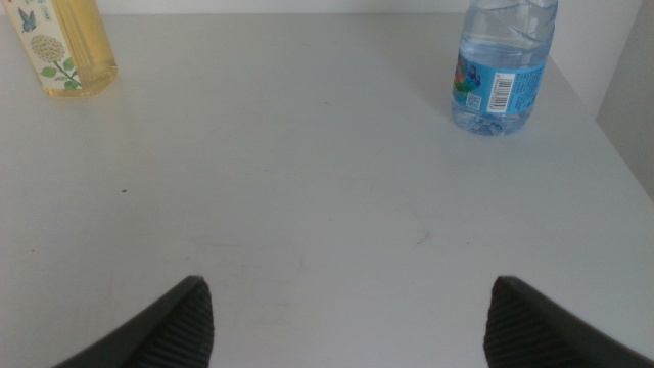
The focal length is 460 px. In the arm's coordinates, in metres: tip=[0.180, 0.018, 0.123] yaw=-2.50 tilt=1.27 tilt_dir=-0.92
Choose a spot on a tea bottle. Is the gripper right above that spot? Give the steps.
Tea bottle: pixel (62, 46)
Going straight down, the gripper lands: below the picture
Error right in the picture ≈ -0.241 m
Error up in the picture ≈ 0.317 m
Picture right, in the arm's axes = (cos(yaw), sin(yaw)) = (cos(-2.50), sin(-2.50)) = (-0.801, -0.598)
Picture up, in the arm's axes = (-sin(yaw), cos(yaw)) = (0.598, -0.801)
Move = error right × picture right + error up × picture up = -0.241 × (-0.801, -0.598) + 0.317 × (0.598, -0.801) = (0.383, -0.110) m
Goal = tip + move = (0.180, 0.018) + (0.383, -0.110) = (0.563, -0.092) m
Length of the move = √(0.383² + (-0.110)²) = 0.398 m
Lined up (within 0.02 m)? 0.398 ≥ 0.02, so no
